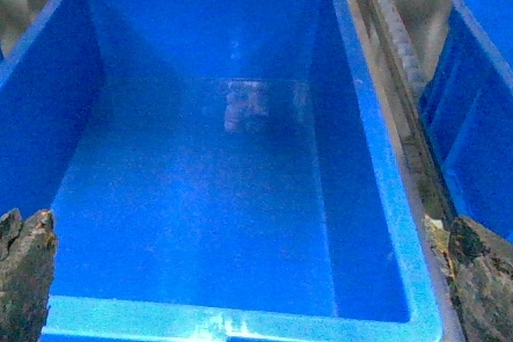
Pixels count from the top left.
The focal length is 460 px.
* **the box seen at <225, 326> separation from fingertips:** 16.3cm
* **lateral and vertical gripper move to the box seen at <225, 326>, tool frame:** left: 0.2cm / down: 14.2cm
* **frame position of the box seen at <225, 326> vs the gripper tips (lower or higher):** lower
